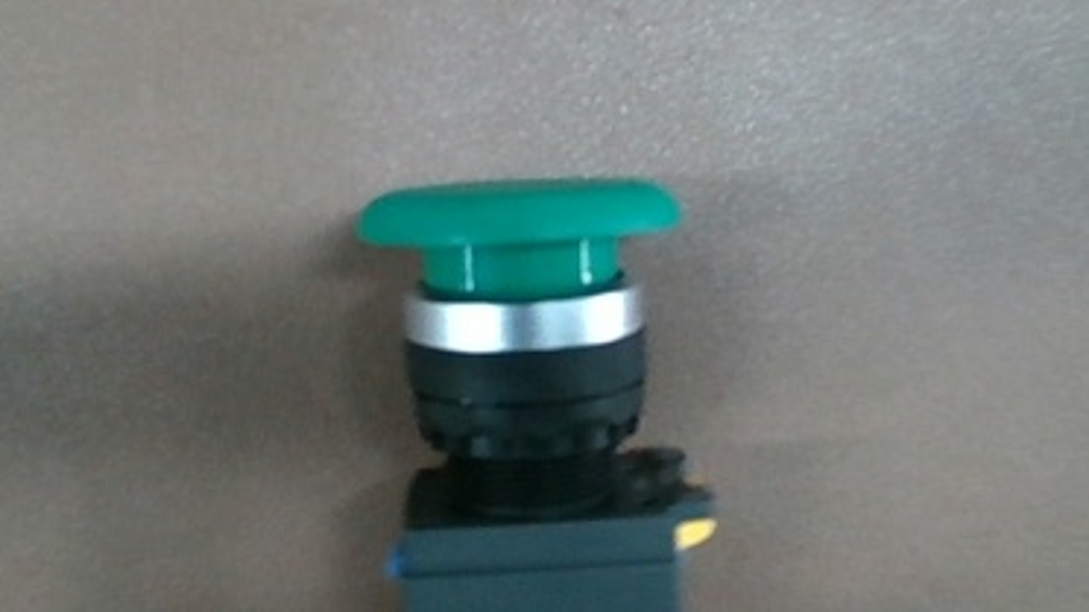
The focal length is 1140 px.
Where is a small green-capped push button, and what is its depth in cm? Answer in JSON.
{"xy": [510, 241], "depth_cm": 12.7}
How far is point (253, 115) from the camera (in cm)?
15.2
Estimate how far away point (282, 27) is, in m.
0.151
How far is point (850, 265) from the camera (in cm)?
15.3
